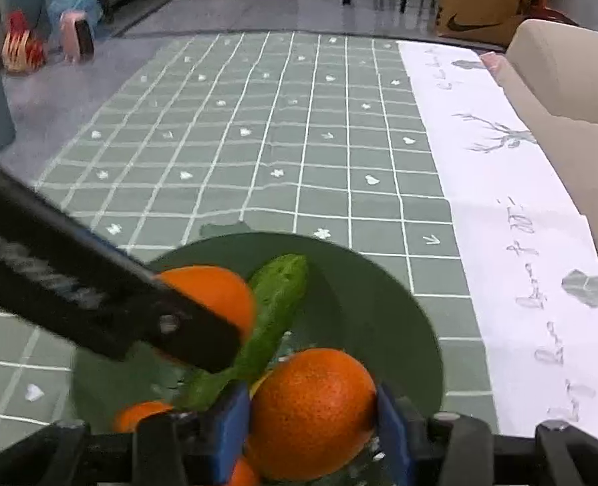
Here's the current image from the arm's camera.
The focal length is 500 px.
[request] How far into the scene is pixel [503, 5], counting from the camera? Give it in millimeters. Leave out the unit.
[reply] 2147
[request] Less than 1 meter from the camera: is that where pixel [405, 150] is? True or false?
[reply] True
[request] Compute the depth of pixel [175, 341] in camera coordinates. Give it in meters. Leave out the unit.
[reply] 0.138
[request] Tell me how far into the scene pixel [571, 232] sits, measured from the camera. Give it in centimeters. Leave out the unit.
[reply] 45.7
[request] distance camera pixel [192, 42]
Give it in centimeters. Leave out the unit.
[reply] 90.1
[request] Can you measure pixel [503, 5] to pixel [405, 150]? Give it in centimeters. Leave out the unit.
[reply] 210.7
